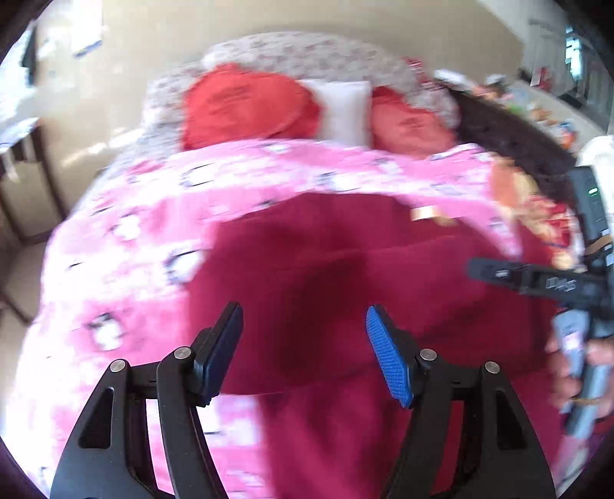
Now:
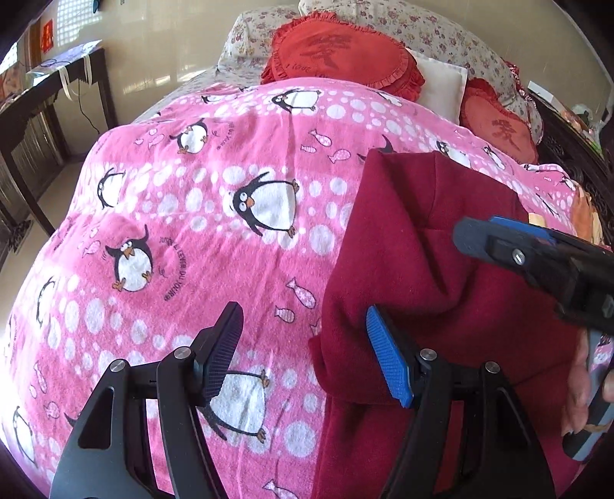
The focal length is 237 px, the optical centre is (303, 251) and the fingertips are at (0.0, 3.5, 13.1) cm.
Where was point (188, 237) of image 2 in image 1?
[141, 304]
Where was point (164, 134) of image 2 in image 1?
[105, 226]
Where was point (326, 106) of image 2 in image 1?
[219, 177]
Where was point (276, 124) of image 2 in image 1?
[184, 203]
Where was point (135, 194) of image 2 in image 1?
[94, 280]
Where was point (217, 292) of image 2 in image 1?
[170, 338]
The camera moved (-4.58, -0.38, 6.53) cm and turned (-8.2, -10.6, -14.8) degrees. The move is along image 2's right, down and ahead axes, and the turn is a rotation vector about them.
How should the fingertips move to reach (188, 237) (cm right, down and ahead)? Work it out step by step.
Same point in image 1: (141, 304)
Lens distortion: too large to triangulate
Depth by eye ≈ 16.3 cm
Right of the camera ≈ -8.6 cm
Down from the camera ≈ -1.1 cm
From the fingertips = (right, down, depth) − fingertips = (-8.6, -1.1, 16.3) − (0.0, 3.5, 13.1) = (-8.6, -4.6, 3.2) cm
Between the fingers? no
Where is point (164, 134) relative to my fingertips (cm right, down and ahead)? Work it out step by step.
Same point in image 1: (105, 226)
Lens distortion: too large to triangulate
Depth by eye ≈ 19.8 cm
Right of the camera ≈ -14.9 cm
Down from the camera ≈ -12.4 cm
From the fingertips = (right, down, depth) − fingertips = (-14.9, -12.4, 19.8) − (0.0, 3.5, 13.1) = (-14.9, -15.9, 6.7) cm
Between the fingers? no
